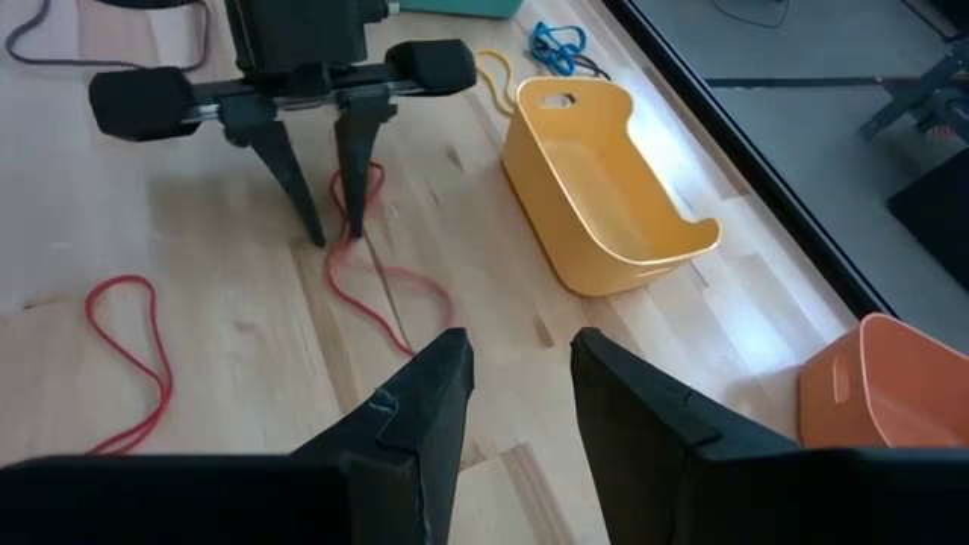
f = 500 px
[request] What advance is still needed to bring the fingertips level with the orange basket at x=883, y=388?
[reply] Around 20.0 centimetres to go.
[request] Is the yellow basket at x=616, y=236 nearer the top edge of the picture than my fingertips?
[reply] Yep.
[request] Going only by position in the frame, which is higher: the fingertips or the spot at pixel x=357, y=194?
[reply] The spot at pixel x=357, y=194 is higher in the frame.
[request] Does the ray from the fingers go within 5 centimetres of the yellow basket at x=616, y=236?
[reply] nope
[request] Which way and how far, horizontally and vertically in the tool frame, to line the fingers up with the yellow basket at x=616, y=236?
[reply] Move 8.8 centimetres right and 5.0 centimetres down.
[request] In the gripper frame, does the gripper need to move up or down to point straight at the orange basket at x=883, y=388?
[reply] Move the gripper down.
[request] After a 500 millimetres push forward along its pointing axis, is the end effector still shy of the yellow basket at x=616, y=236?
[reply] nope
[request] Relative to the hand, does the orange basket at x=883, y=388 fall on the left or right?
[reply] Should be right.
